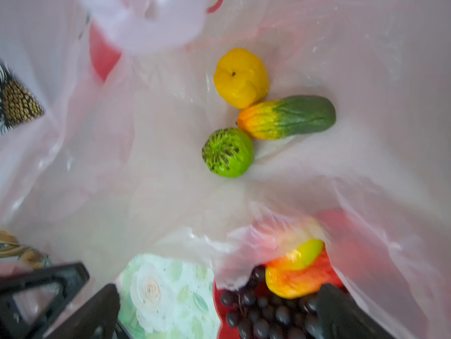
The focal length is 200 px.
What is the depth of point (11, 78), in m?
0.367
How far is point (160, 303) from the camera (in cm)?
36.5
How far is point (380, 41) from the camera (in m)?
0.257
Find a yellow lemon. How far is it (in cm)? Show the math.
Pixel: (241, 77)
Edge pixels: (223, 97), (260, 60)
Size in pixels = √((260 - 223)² + (97 - 60)²) = 52 px
True size ≈ 6.8 cm
Depth = focal length × true size / size in pixels = 200 × 6.8 / 52 = 26.2 cm
